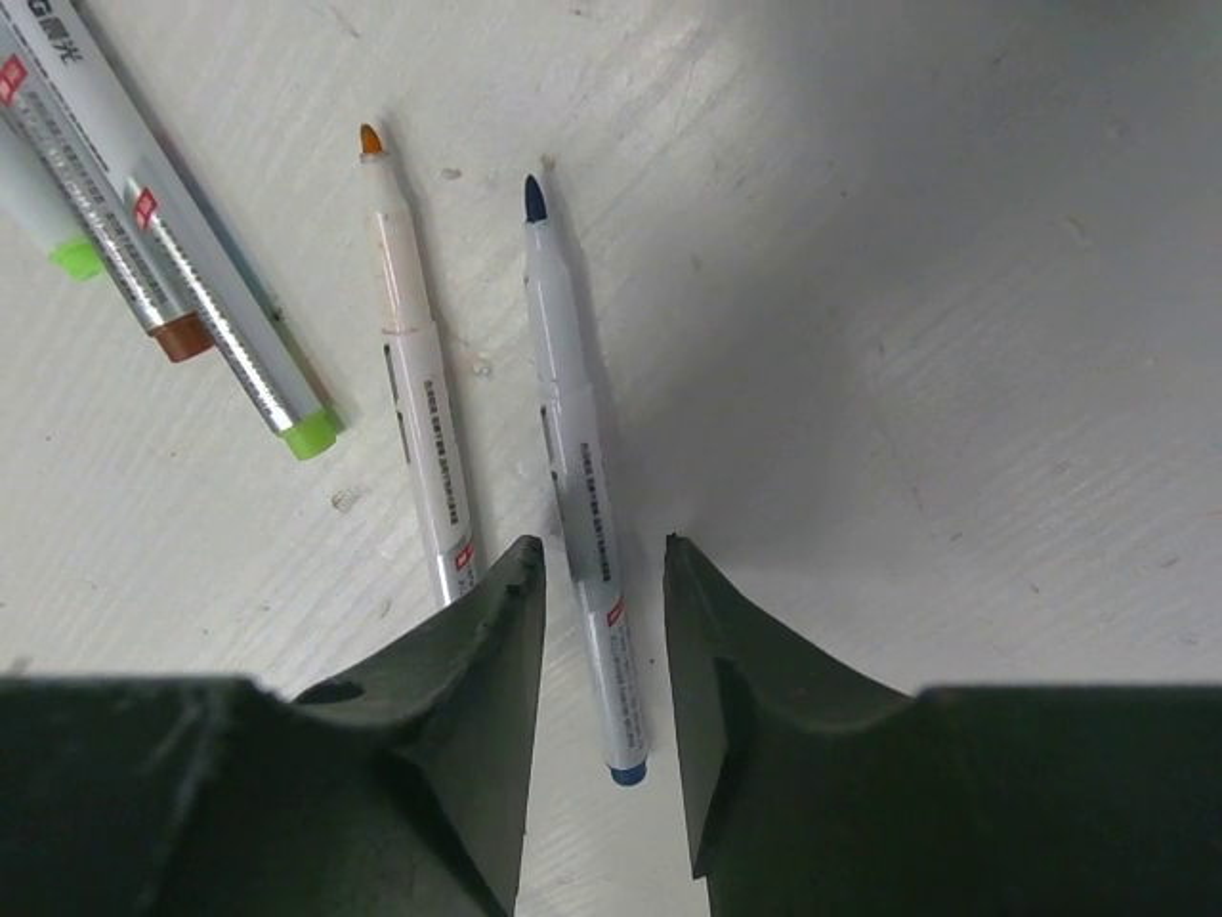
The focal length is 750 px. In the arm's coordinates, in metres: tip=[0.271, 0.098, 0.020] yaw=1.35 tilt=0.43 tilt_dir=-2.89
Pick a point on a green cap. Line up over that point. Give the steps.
Green cap: at (312, 438)
Going straight down, the gripper lands at: (606, 551)
Error right in the image ≈ -0.060 m
Error up in the image ≈ 0.020 m
Image right, in the arm's axes = (cos(yaw), sin(yaw)) = (cos(1.35), sin(1.35)) = (0.219, 0.976)
Image up, in the arm's axes = (-sin(yaw), cos(yaw)) = (-0.976, 0.219)
Move = error right * image right + error up * image up = -0.060 * (0.219, 0.976) + 0.020 * (-0.976, 0.219) = (-0.033, -0.054) m
New position = tip + move = (0.271, 0.098) + (-0.033, -0.054) = (0.238, 0.044) m
Distance to move = sqrt((-0.033)^2 + (-0.054)^2) = 0.063 m
Lined up to begin with (within 0.02 m)? 0.063 >= 0.02, so no
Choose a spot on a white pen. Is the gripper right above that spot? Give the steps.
White pen: at (566, 396)
Going straight down, the gripper lands at: (606, 551)
Error right in the image ≈ -0.008 m
Error up in the image ≈ 0.033 m
Image right, in the arm's axes = (cos(yaw), sin(yaw)) = (cos(1.35), sin(1.35)) = (0.219, 0.976)
Image up, in the arm's axes = (-sin(yaw), cos(yaw)) = (-0.976, 0.219)
Move = error right * image right + error up * image up = -0.008 * (0.219, 0.976) + 0.033 * (-0.976, 0.219) = (-0.034, -0.001) m
New position = tip + move = (0.271, 0.098) + (-0.034, -0.001) = (0.237, 0.097) m
Distance to move = sqrt((-0.034)^2 + (-0.001)^2) = 0.034 m
Lined up (within 0.02 m)? 0.034 >= 0.02, so no
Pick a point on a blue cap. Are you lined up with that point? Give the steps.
Blue cap: at (634, 774)
Going straight down, the gripper lands at: (606, 551)
Error right in the image ≈ 0.008 m
Error up in the image ≈ -0.061 m
Image right, in the arm's axes = (cos(yaw), sin(yaw)) = (cos(1.35), sin(1.35)) = (0.219, 0.976)
Image up, in the arm's axes = (-sin(yaw), cos(yaw)) = (-0.976, 0.219)
Move = error right * image right + error up * image up = 0.008 * (0.219, 0.976) + (-0.061) * (-0.976, 0.219) = (0.061, -0.006) m
New position = tip + move = (0.271, 0.098) + (0.061, -0.006) = (0.332, 0.092) m
Distance to move = sqrt(0.061^2 + (-0.006)^2) = 0.061 m
Lined up (within 0.02 m)? 0.061 >= 0.02, so no
